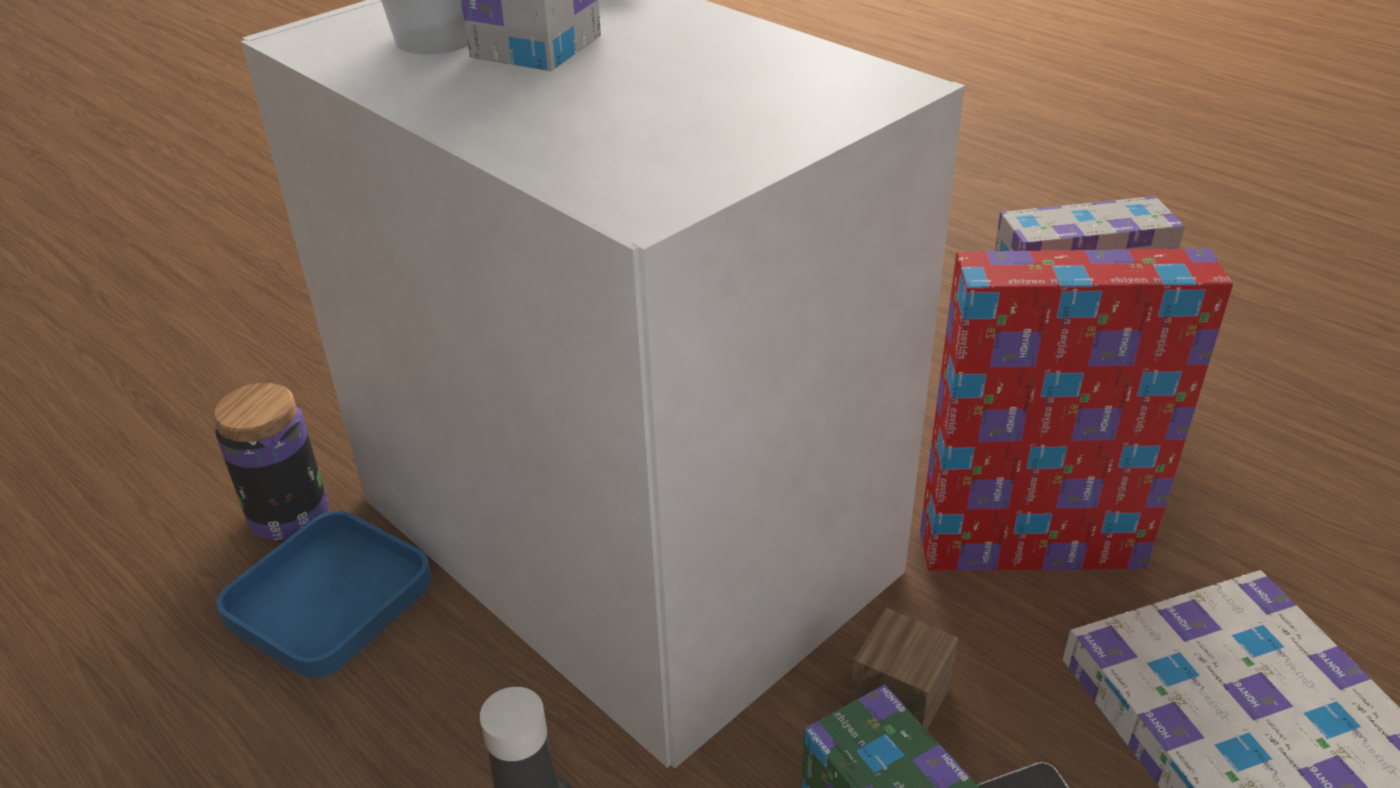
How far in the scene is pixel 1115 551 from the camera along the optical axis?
1.010 meters

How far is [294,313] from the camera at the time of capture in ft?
4.503

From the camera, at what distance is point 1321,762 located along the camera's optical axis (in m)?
0.824

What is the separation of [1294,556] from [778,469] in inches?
21.10

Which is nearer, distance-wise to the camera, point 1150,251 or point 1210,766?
point 1210,766

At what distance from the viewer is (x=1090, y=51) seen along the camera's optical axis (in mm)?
1939

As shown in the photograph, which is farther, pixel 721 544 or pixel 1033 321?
pixel 1033 321

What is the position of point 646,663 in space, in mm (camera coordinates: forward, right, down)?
(819, -37, 189)

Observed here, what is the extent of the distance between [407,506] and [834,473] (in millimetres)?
403

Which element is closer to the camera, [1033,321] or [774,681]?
[1033,321]

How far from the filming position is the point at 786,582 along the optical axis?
0.874 m

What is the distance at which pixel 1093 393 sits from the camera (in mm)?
904

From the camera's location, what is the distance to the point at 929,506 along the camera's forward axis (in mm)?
1014

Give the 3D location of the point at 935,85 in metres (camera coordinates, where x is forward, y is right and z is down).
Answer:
(0.753, 0.152, -0.199)

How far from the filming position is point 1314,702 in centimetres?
86.4

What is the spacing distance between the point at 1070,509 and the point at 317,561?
0.659 metres

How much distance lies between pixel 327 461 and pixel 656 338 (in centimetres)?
63.5
